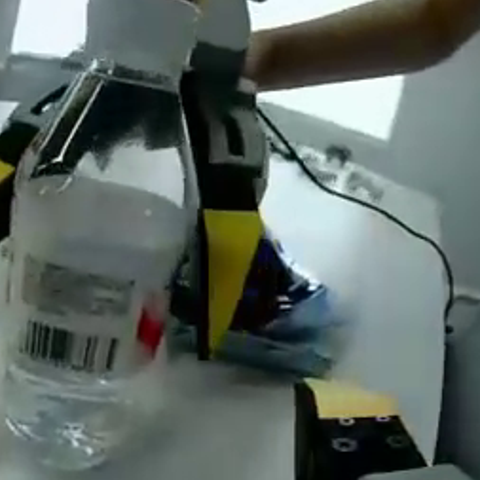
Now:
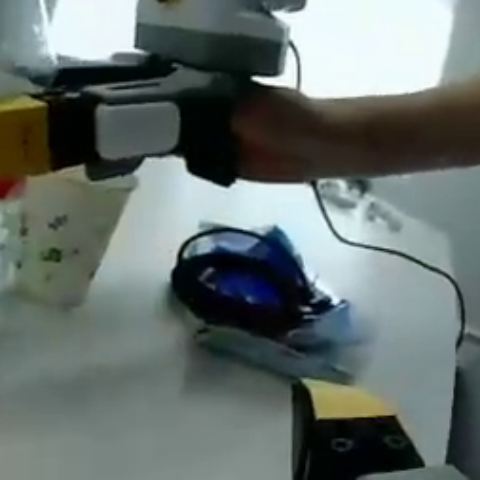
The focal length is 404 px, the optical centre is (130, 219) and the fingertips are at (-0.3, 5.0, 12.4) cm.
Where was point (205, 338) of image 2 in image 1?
[186, 338]
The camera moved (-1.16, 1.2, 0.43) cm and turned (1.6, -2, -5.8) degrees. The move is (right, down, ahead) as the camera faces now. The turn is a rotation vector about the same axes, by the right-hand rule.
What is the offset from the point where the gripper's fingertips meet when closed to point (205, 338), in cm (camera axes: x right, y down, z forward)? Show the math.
Same point in image 1: (186, 338)
Lens distortion: too large to triangulate
Depth: about 23.2 cm
Right of the camera: about 4.5 cm
Down from the camera: about 7.1 cm
From the fingertips = (right, down, depth) - fingertips = (4.5, 7.1, 23.2) - (-0.3, 5.0, 12.4) = (4.8, 2.1, 10.8) cm
If I closed now, would that point be between the fingertips? no
